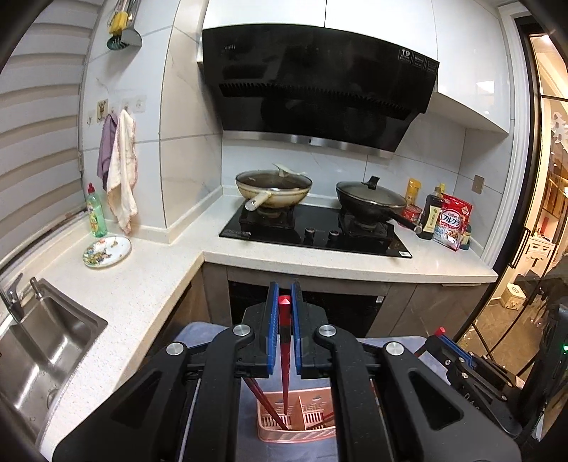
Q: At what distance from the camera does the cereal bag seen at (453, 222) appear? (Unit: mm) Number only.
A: 860
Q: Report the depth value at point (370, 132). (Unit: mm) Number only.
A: 915
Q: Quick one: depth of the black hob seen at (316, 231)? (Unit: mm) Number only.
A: 891
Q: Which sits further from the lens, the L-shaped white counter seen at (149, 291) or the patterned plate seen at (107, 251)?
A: patterned plate
